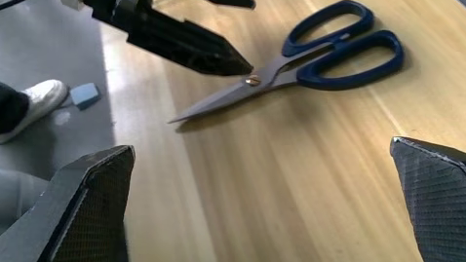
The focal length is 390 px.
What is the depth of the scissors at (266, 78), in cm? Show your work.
True span ~ 16.3 cm
Opposite edges: (178, 115), (383, 30)
Apparent span = sqrt((383 - 178)**2 + (115 - 30)**2) = 222 px
Depth = focal length * true span / apparent span = 390 * 16.3 / 222 = 28.6 cm
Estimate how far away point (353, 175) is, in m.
0.23
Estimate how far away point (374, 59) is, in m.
0.28
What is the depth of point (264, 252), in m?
0.22
